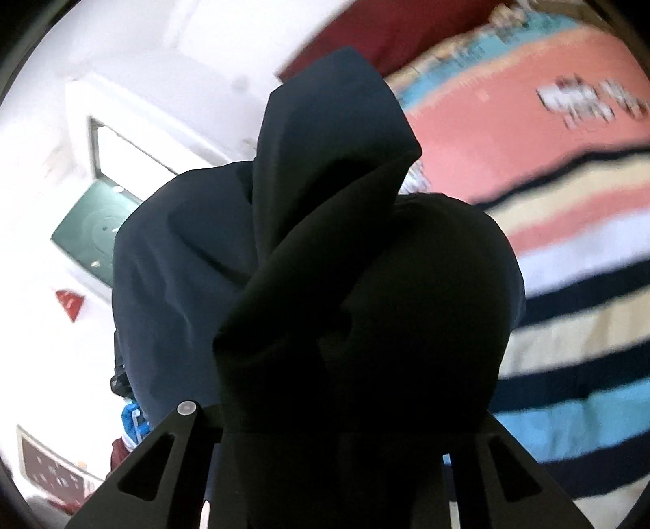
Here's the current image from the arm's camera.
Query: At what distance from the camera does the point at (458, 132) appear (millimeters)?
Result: I'd say 370 millimeters.
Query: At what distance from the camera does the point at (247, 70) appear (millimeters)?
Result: I'd say 1160 millimeters.
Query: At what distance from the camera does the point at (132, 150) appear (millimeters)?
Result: I'd say 1023 millimeters.
